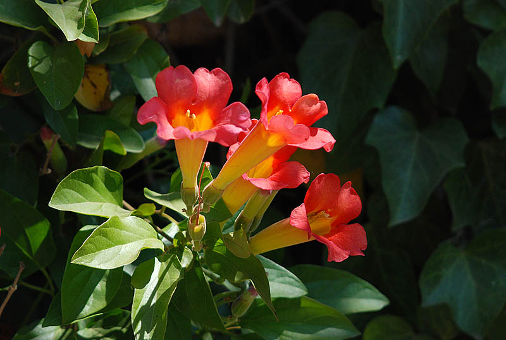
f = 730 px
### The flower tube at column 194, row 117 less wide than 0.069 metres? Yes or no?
yes

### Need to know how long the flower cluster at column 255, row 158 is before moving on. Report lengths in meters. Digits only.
0.119

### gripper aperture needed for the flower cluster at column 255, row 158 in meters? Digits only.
0.082

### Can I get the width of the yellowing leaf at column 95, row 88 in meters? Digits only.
0.017

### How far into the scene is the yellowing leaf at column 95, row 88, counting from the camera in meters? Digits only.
0.406

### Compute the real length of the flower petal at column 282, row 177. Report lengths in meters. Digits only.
0.028

